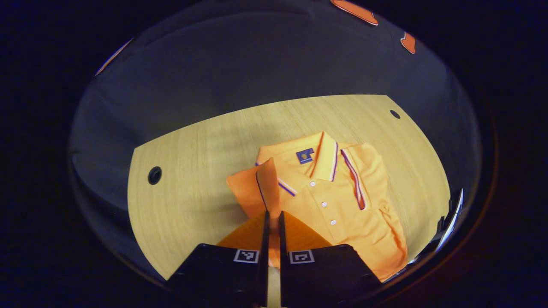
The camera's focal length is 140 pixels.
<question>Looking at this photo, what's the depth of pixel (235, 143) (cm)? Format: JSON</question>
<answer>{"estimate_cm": 32.0}</answer>
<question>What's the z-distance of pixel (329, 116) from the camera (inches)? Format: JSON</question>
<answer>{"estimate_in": 14.5}</answer>
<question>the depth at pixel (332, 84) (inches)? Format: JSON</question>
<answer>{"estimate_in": 15.0}</answer>
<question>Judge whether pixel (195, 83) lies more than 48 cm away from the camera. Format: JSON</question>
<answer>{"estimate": false}</answer>
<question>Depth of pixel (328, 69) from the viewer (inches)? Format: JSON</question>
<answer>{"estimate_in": 12.5}</answer>
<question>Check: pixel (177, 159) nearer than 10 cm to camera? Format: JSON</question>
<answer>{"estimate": false}</answer>
